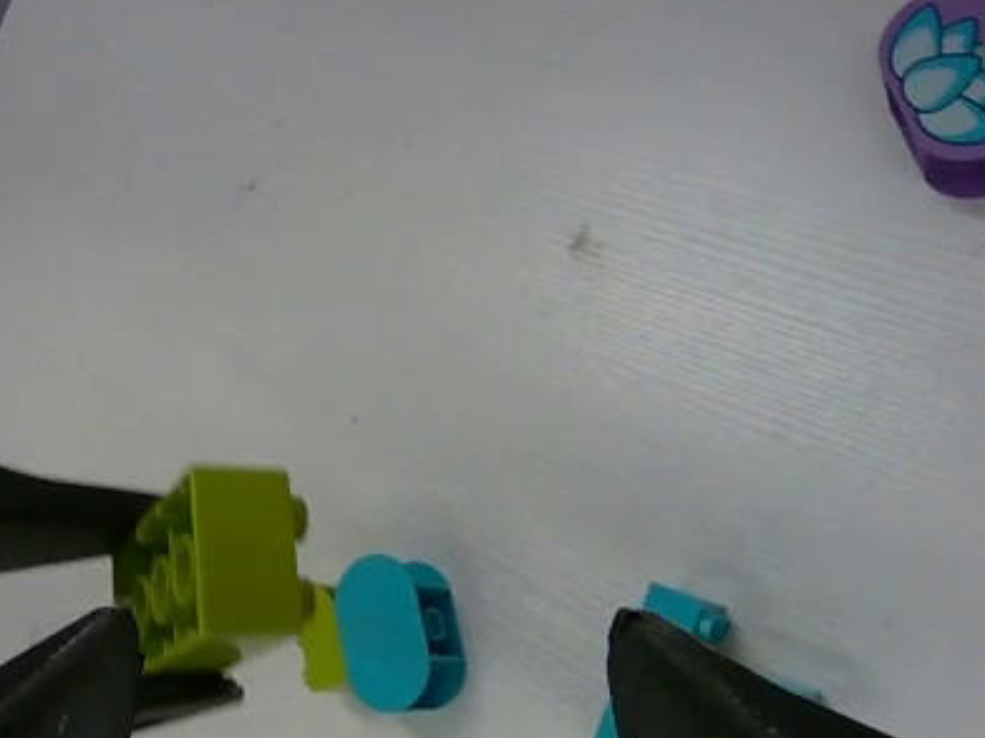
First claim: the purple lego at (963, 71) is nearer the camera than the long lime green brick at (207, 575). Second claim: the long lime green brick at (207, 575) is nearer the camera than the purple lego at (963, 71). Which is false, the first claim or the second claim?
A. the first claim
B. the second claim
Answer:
A
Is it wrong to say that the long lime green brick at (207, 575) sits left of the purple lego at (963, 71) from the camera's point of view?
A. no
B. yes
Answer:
A
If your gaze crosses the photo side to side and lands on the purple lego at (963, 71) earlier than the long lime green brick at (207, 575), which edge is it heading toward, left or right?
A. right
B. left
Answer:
B
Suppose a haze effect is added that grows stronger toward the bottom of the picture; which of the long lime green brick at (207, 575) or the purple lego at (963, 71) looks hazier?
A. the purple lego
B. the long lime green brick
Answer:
B
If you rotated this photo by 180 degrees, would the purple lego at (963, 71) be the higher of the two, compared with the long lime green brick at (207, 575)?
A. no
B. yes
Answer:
A
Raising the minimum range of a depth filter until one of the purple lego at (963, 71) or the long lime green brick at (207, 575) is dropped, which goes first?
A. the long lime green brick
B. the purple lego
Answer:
A
